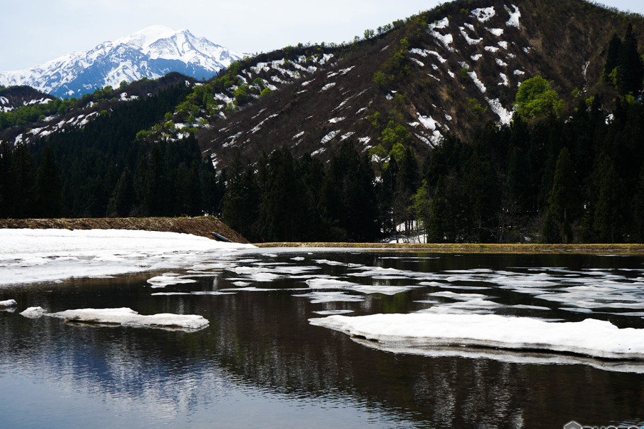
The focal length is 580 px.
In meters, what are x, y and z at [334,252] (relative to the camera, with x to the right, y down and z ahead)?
(1.26, 3.76, 56.84)

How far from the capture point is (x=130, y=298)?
21387 millimetres

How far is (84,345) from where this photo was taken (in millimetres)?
13428

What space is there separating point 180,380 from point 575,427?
6.60 m

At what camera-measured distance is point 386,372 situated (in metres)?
11.3

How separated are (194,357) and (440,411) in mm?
5687

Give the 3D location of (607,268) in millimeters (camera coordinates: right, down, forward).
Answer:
(17190, 3242, 34719)

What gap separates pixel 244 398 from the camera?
379 inches

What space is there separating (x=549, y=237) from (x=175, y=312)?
202 ft

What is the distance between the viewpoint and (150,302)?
2043 cm

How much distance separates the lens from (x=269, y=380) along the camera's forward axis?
10.8 m

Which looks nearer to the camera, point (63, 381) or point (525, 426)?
point (525, 426)

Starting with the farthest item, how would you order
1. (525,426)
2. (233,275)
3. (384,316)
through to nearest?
(233,275), (384,316), (525,426)

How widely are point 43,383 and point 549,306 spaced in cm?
1557

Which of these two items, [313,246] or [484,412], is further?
[313,246]

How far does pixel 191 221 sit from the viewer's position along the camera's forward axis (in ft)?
221

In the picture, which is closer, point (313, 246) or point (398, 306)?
point (398, 306)

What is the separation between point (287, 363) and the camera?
11953mm

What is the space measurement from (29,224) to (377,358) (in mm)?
44956

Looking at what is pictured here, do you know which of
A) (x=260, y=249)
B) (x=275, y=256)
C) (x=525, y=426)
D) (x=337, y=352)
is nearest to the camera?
(x=525, y=426)

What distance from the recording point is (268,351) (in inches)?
514

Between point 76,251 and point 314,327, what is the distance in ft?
117

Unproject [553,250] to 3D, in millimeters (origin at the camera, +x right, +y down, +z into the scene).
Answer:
(22570, 3527, 56424)
